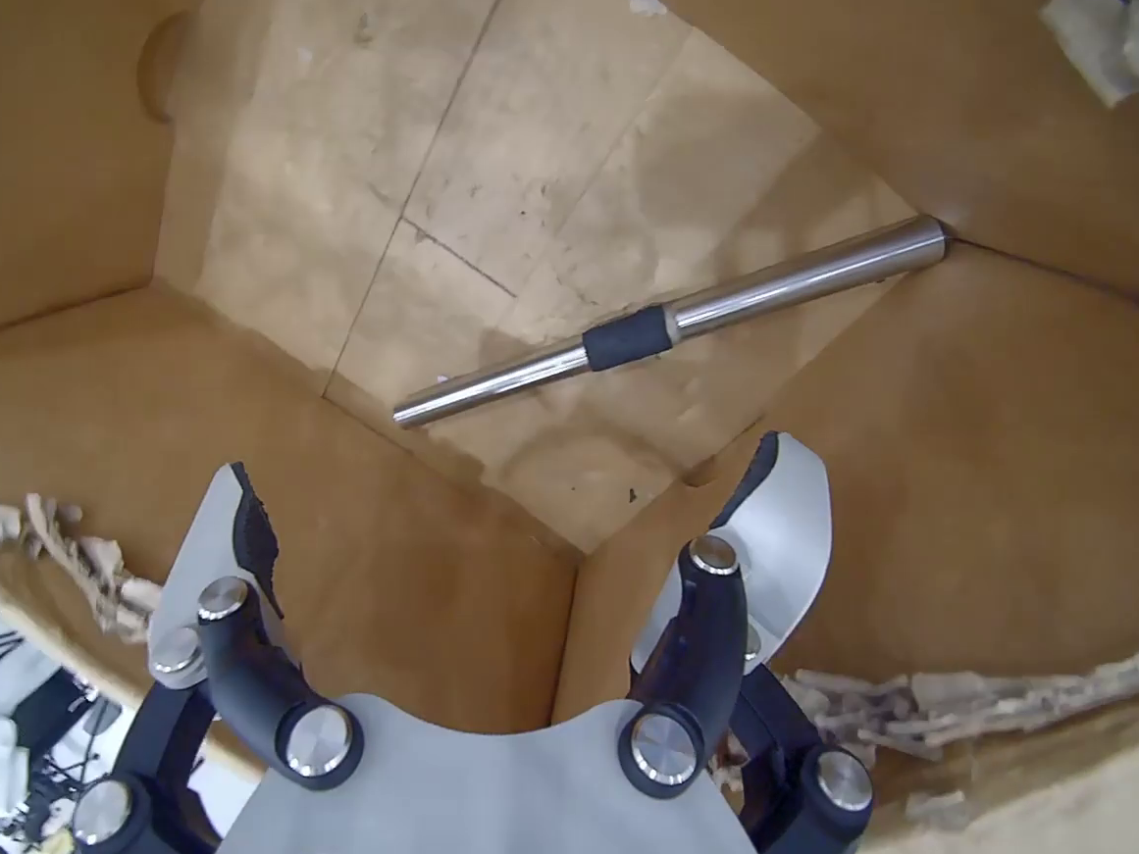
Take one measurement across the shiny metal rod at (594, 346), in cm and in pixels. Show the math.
Physical size ≈ 22.7 cm
Opposite edges: (393, 412), (944, 234)
Size in pixels = √((944 - 393)² + (412 - 234)²) = 579 px
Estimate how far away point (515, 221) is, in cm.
18.8
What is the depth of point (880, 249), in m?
0.15
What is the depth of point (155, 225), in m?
0.23
